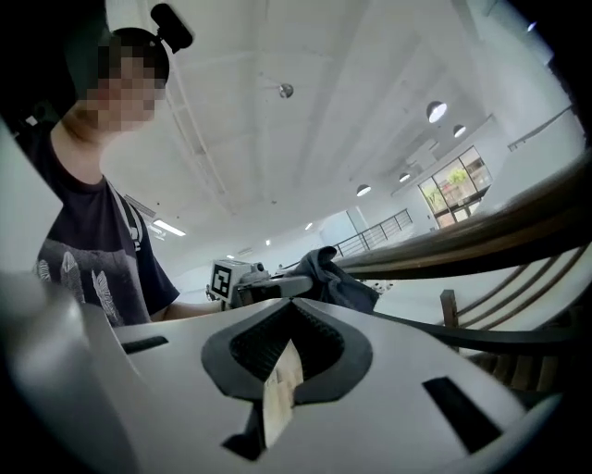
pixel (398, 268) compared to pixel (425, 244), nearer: pixel (425, 244)
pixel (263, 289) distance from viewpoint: 21.4 cm
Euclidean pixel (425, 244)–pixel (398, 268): 6.8 cm
